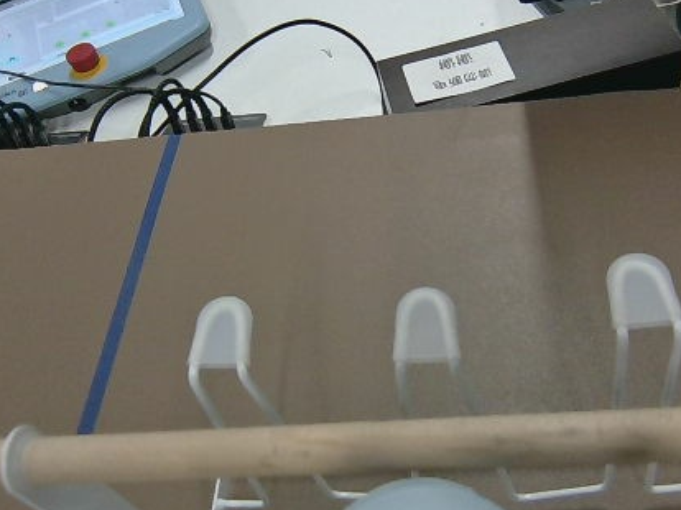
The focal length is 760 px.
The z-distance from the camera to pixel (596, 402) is 38cm.
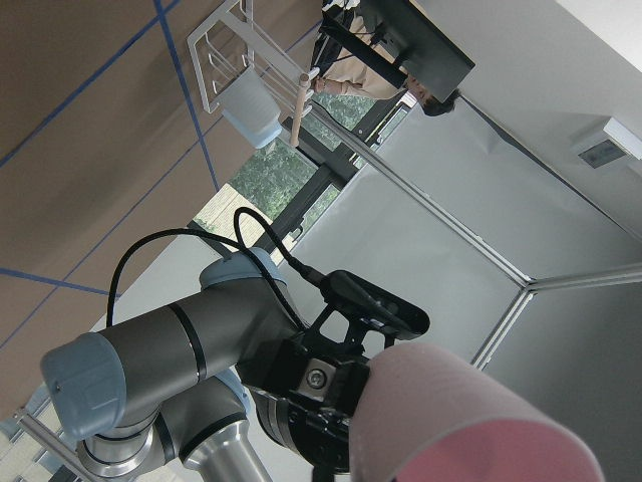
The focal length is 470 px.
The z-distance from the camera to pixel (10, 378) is 100cm.
